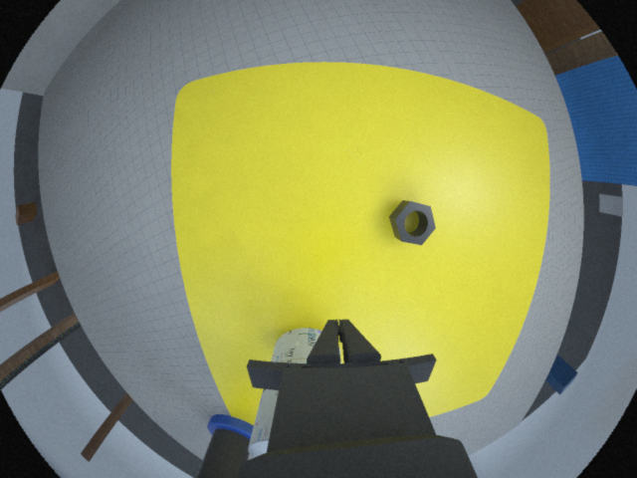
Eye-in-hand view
1. need distance the nut seen at (x=422, y=226) to the spot at pixel (x=237, y=356)
Answer in cm. Tell me briefly.
Approximately 22.8 cm.
2. What's the camera's distance to the nut seen at (x=422, y=226)? Answer in cm. Tell me briefly.
Depth: 16.7 cm.
3. What is the depth value of the spot at pixel (x=562, y=257)? Answer in cm. Answer in a sentence.
It's 18.4 cm away.
4. What's the camera depth reading for the spot at pixel (x=544, y=229)? Answer in cm. Tell me briefly.
Looks like 17.4 cm.
